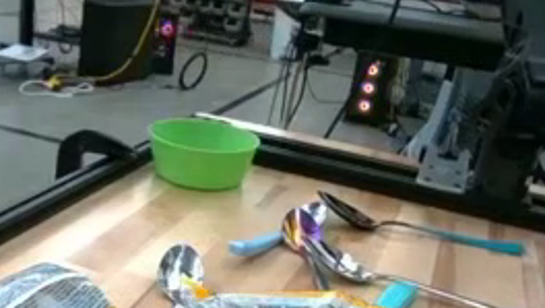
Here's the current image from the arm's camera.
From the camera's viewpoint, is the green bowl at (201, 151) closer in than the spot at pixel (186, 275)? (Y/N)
N.
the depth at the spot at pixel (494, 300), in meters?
Approx. 0.560 m.
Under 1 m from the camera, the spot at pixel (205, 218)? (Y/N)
Y.
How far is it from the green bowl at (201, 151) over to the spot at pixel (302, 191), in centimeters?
Approx. 12.6 cm.
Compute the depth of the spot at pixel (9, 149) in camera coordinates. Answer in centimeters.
Approx. 307.6 cm.
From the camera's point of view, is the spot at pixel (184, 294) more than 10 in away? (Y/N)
Y.
